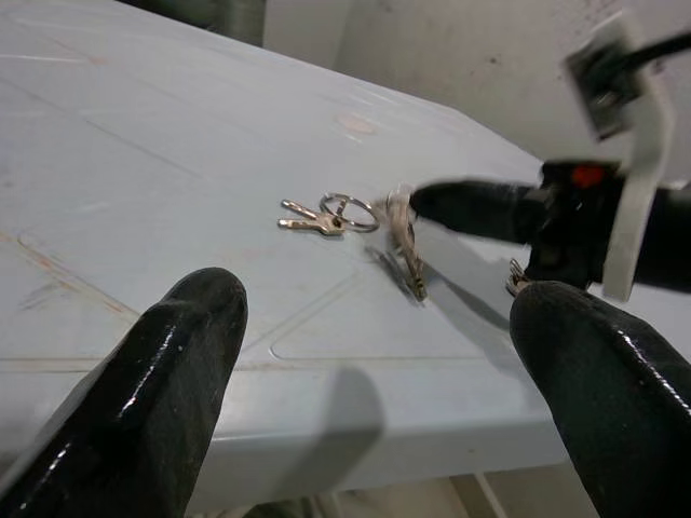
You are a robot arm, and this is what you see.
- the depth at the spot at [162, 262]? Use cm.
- Depth: 18 centimeters.
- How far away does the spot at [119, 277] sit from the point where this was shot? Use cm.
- Around 17 centimeters.
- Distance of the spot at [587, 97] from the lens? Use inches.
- The depth is 7 inches.
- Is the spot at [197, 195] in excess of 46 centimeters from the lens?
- No
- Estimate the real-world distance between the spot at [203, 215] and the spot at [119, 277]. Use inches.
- Just about 3 inches.
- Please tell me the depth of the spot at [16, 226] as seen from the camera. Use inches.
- Roughly 7 inches.
